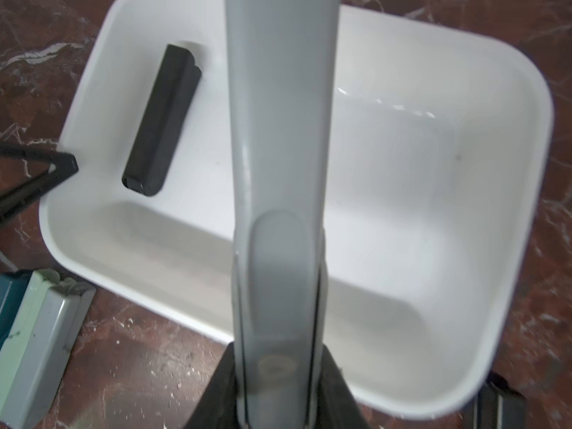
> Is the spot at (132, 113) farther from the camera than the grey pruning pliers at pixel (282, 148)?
Yes
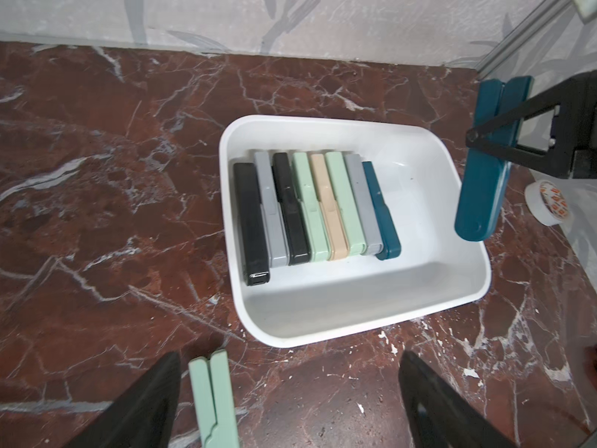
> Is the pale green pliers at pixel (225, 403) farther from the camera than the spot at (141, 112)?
No
